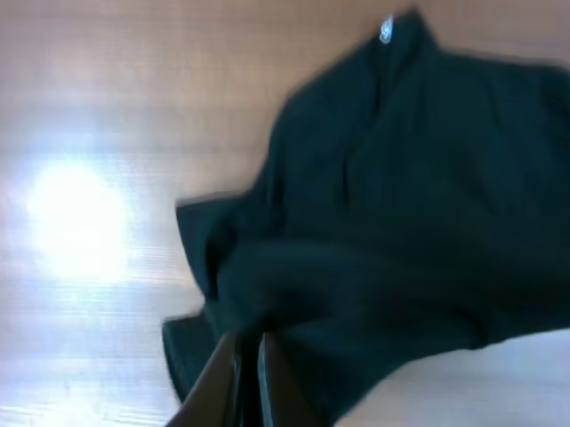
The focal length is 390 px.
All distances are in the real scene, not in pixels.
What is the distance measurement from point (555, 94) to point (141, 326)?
1.630 feet

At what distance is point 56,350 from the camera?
13.99 inches

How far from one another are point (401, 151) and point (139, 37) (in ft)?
0.97

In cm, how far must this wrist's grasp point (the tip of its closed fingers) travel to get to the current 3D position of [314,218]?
29.2

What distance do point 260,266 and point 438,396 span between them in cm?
22.9

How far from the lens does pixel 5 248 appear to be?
357 millimetres

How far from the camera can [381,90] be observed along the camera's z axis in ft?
1.34

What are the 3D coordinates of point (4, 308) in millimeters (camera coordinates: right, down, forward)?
(-274, 94, 352)

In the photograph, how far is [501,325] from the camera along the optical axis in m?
0.39

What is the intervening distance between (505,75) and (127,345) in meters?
0.48

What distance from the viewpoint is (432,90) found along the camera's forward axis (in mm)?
416

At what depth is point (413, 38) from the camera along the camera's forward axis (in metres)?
0.42

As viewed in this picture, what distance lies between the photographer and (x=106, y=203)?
0.37 metres

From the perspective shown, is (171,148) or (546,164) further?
(546,164)

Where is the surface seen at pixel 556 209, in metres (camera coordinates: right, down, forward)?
(0.278, -0.004, 0.417)

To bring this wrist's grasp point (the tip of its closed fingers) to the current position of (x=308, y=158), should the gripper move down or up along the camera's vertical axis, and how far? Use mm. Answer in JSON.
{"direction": "up", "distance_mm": 89}

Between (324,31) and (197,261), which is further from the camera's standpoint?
(324,31)

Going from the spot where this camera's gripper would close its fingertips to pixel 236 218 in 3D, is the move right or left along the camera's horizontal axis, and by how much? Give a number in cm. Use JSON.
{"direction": "left", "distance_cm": 3.9}

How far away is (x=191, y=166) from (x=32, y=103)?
0.577 feet

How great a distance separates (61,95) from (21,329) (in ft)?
0.78

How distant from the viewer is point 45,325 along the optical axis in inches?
14.01

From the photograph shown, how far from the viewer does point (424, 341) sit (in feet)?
1.21

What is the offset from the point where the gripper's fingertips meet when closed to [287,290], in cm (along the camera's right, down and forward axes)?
(1.1, 3.7, 26.6)

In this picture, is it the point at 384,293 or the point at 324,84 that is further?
the point at 324,84

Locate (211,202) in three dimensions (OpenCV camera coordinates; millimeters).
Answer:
(-74, -11, 383)
